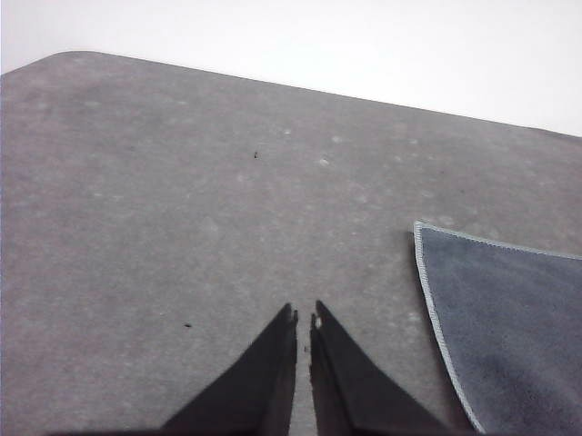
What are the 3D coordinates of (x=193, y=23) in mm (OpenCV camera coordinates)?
(-173, -307, 656)

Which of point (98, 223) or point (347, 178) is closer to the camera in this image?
point (98, 223)

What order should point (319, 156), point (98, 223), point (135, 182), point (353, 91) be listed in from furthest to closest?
point (353, 91) → point (319, 156) → point (135, 182) → point (98, 223)

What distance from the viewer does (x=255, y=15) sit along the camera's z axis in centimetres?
64.6

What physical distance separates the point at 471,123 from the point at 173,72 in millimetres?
501

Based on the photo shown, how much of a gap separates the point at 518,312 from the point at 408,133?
35.3 cm

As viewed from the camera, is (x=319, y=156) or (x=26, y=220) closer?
(x=26, y=220)

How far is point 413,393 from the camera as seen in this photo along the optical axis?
23.8 centimetres

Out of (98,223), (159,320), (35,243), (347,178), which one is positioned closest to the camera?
(159,320)

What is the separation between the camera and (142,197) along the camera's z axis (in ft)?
1.186

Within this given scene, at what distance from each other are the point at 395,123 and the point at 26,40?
616mm

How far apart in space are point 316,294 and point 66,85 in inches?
18.10

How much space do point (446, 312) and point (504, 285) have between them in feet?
0.244

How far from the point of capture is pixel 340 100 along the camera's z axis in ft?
2.267

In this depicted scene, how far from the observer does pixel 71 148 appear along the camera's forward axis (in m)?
0.409

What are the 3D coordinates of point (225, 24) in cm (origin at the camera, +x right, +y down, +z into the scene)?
(-12.2, -30.5, 65.5)

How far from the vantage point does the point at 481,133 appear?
666 millimetres

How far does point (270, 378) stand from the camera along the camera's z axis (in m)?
0.083

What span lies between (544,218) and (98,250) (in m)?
0.439

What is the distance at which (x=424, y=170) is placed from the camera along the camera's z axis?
50.9cm

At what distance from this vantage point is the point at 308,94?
2.267 feet

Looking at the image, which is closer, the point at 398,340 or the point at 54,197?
the point at 398,340

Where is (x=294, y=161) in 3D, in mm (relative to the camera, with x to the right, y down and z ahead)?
(-10, -64, 472)
